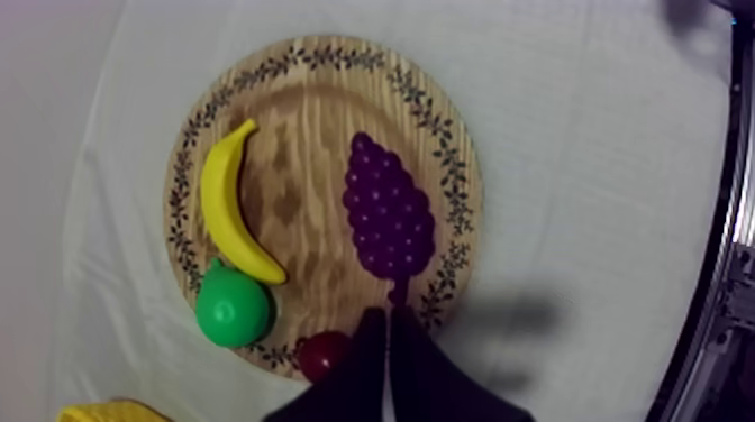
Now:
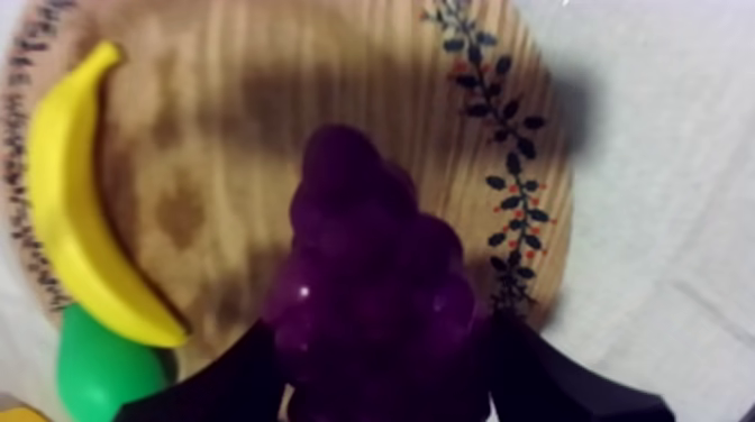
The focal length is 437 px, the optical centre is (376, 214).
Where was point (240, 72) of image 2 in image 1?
[319, 128]
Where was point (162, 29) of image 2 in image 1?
[278, 113]
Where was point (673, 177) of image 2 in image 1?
[540, 138]
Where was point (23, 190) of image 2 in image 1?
[183, 208]
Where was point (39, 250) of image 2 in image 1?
[189, 246]
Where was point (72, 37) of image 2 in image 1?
[225, 119]
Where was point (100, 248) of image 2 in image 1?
[240, 223]
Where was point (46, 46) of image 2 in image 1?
[209, 125]
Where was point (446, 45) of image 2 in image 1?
[406, 100]
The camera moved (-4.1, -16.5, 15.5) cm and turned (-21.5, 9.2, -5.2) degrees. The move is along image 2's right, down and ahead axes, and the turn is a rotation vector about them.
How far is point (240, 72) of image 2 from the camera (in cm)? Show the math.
Match in image 1: (319, 128)
Lens distortion: too large to triangulate
Depth by eye: about 17.3 cm
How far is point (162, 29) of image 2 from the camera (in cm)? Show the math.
Match in image 1: (278, 113)
Lens distortion: too large to triangulate
Depth by eye: about 16.9 cm
